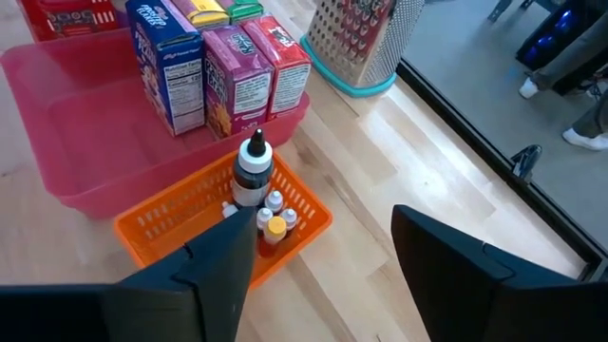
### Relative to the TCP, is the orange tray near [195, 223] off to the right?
nope

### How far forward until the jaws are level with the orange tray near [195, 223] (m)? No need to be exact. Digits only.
0.18

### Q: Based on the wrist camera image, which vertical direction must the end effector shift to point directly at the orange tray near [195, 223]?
down

